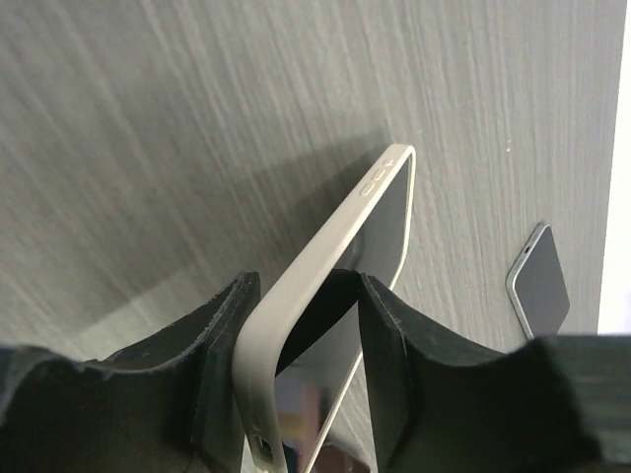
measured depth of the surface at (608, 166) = 451 mm.
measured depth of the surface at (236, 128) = 157 mm.
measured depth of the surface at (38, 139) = 118 mm.
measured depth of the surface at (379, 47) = 194 mm.
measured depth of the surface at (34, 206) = 121 mm.
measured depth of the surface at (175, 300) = 157 mm.
